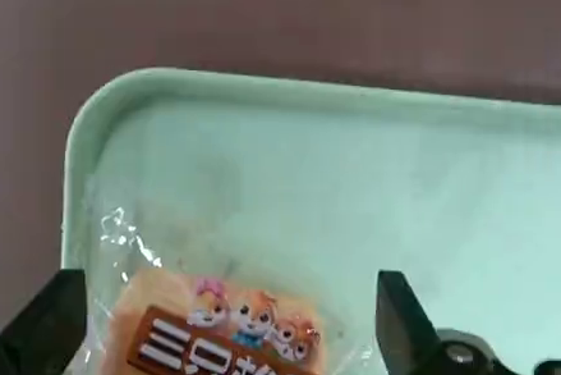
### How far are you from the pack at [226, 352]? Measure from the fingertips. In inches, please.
0.8 in.

